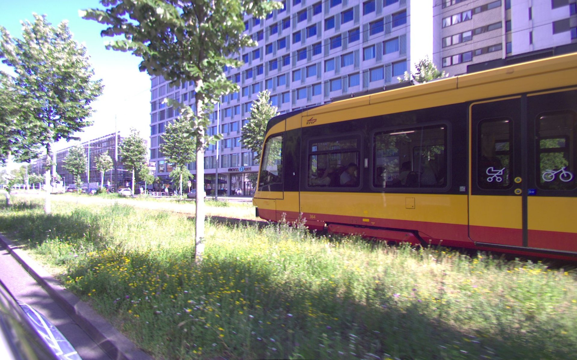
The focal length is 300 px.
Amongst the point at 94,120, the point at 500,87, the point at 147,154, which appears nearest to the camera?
the point at 500,87

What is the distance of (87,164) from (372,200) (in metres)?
51.9

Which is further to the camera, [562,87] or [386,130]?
[386,130]

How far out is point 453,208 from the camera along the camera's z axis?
5315 millimetres

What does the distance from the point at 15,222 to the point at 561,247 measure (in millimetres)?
13284

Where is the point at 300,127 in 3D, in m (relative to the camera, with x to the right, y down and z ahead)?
(0.42, -1.26, 7.48)

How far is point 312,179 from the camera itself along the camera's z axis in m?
7.36

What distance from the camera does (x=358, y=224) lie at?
665 cm

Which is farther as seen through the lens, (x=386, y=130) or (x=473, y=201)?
(x=386, y=130)

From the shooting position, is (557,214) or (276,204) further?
(276,204)

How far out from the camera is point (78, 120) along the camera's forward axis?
11242 millimetres

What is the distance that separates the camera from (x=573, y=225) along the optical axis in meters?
4.30

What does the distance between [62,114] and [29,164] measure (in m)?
10.4

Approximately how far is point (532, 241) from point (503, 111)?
205 cm

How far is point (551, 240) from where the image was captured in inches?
177

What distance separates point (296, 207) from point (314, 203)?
561 millimetres

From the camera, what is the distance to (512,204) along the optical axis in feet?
15.6

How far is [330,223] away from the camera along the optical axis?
6.94 metres

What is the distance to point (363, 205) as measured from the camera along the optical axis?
6389 mm

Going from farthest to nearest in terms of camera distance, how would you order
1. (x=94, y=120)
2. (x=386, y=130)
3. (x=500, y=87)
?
(x=94, y=120) > (x=386, y=130) > (x=500, y=87)

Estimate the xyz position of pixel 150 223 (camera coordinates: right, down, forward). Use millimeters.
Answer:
(-4148, 1327, 9290)

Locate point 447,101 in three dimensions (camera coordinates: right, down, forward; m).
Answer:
(2.97, -1.37, 5.47)

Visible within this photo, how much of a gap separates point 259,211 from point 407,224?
4.12m
